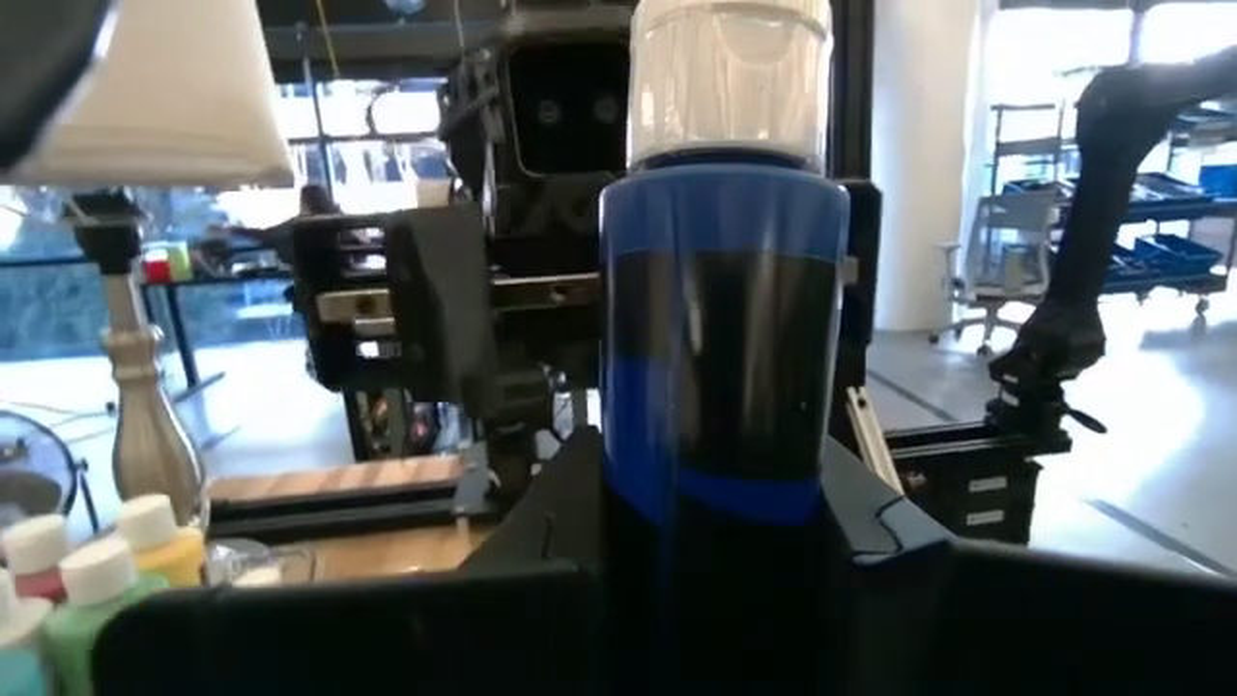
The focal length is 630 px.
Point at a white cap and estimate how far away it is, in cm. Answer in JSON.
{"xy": [97, 569], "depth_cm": 30.4}
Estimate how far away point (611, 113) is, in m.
0.197
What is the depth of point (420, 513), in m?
0.644
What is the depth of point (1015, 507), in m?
0.711
